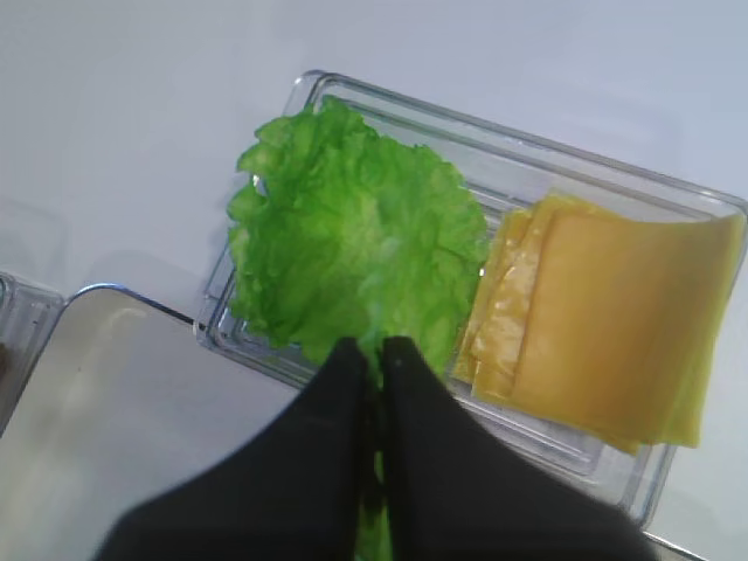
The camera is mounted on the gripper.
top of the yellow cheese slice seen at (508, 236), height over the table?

0.039 meters.

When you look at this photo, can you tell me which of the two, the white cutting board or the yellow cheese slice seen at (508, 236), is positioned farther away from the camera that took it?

The white cutting board.

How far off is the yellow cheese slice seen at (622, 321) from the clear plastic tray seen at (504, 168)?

0.108 meters.

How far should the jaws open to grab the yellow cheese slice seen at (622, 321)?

0.071 meters.

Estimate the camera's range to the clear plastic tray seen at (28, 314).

0.341 meters.

